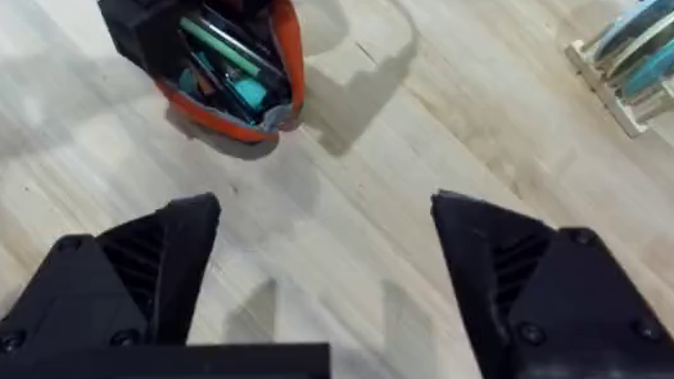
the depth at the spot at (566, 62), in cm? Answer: Around 55.3 cm.
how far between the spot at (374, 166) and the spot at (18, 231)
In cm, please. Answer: Around 34.8 cm.
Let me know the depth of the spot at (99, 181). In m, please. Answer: The depth is 0.452 m.
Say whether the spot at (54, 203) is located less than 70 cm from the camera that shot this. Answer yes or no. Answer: yes
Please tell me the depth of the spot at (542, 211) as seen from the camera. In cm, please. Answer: I'd say 50.5 cm.
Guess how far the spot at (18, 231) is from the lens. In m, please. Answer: Around 0.432 m.
